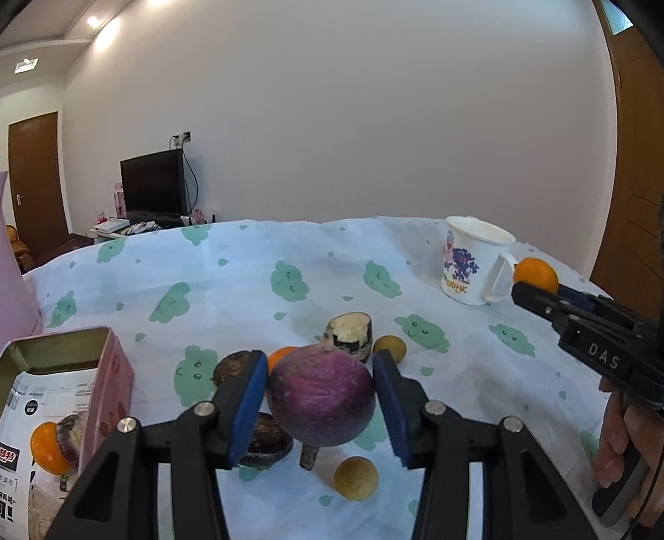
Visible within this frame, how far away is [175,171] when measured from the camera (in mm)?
1413

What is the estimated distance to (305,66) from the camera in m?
1.08

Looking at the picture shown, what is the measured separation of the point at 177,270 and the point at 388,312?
26.2 centimetres

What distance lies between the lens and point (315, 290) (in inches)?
12.94

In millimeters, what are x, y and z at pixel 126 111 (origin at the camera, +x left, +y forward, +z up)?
(1695, 1501, 1381)

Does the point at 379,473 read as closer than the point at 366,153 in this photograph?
Yes

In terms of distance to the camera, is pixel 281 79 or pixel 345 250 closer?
pixel 345 250

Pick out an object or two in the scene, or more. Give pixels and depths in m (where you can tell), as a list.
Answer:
- purple round radish (321,395): 0.095 m
- open pink tin (57,370)

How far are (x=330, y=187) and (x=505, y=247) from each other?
3.644 feet

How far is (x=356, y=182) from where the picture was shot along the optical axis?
1.25 m

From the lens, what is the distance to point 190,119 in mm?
1381

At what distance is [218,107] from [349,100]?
78.7 centimetres

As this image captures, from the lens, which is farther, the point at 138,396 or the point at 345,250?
the point at 345,250

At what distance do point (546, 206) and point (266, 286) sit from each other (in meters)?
1.32

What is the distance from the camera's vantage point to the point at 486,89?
0.87 m

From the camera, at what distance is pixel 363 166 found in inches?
47.73

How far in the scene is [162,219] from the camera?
1.56 meters

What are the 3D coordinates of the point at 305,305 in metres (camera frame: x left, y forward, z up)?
(0.029, 0.299, -0.039)
